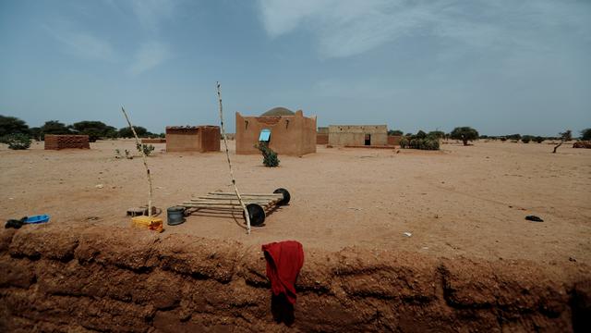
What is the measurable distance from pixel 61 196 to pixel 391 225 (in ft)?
24.3

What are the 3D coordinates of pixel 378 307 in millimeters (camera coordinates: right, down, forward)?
(644, 1097, 2219)

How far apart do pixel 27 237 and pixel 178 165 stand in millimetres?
11047

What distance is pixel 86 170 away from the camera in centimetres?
1096

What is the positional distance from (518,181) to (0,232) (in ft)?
38.9

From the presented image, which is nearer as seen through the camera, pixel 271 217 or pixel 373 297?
pixel 373 297

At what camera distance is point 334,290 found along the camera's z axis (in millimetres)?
2273

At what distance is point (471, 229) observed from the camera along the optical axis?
459cm

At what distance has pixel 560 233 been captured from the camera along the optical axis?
439 centimetres

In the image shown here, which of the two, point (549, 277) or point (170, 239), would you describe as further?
point (170, 239)

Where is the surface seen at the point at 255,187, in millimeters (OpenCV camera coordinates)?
(-1164, 602, 8250)

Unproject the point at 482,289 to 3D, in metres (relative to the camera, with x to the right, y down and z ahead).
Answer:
(1.35, 0.88, 2.05)

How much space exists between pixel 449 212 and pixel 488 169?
27.1ft

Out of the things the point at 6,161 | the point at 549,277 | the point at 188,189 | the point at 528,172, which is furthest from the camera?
the point at 6,161

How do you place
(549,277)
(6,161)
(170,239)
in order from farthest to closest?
(6,161), (170,239), (549,277)

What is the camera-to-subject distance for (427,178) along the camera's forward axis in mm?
10062

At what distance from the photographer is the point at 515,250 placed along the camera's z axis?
376 centimetres

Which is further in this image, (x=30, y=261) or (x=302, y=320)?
(x=30, y=261)

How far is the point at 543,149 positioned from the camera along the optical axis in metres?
27.0

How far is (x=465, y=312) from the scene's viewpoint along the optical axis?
6.81 feet

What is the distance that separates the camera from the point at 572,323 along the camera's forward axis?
195 centimetres

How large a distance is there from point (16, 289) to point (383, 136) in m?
31.7

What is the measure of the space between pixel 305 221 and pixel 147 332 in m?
3.02
